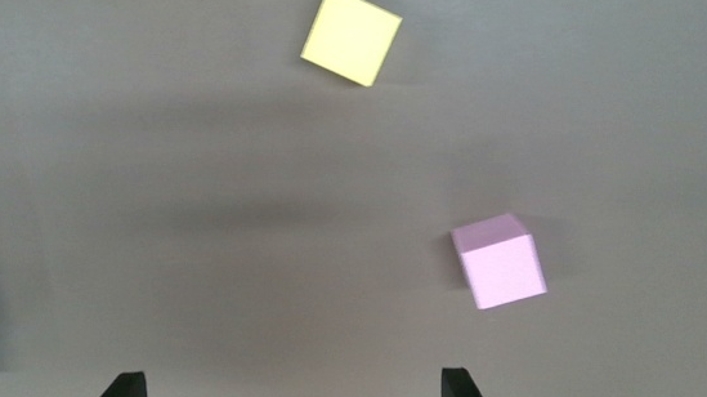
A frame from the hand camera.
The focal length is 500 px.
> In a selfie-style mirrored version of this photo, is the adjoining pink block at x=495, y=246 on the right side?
No.
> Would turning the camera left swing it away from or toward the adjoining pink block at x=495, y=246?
Away from.
